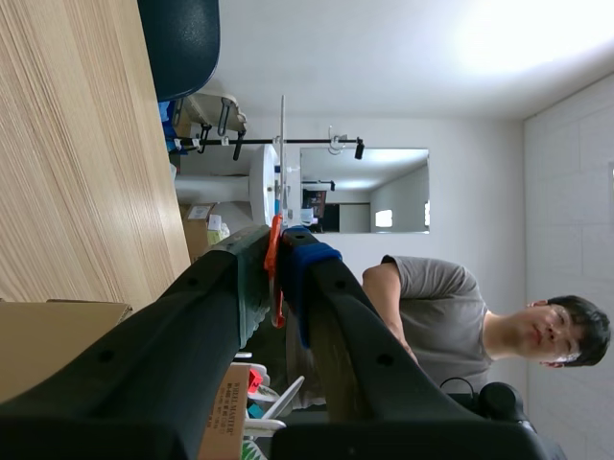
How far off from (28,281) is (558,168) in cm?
260.1

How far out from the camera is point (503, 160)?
2.536m

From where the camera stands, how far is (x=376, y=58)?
5.698 feet

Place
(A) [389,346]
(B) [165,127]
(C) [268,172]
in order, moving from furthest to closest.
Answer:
1. (C) [268,172]
2. (B) [165,127]
3. (A) [389,346]

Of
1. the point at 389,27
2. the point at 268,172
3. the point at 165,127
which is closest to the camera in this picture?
the point at 389,27

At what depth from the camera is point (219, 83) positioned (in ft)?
6.507

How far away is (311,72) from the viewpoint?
1.868 m

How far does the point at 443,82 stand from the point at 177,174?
1661 millimetres

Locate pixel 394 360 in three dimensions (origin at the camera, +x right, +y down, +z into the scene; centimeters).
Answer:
(1.4, 2.3, 6.4)

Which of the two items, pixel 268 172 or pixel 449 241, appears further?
pixel 449 241

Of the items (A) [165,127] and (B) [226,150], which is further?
(B) [226,150]

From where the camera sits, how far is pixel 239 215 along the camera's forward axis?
2.401 m

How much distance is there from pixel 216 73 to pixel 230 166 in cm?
66.5

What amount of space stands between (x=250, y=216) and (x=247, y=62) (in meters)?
0.952

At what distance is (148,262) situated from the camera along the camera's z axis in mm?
443

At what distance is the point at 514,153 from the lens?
2.534 meters

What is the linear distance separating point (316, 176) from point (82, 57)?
7.875 feet

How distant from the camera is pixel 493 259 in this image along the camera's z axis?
2.541 metres

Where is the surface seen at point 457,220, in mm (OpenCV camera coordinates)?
(986, -48, 2547)

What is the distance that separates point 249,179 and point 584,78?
1.869m

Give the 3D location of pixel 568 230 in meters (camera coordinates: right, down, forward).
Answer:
(1.477, 0.015, 2.137)

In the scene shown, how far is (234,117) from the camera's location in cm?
211.2

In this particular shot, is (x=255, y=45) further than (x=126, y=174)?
Yes
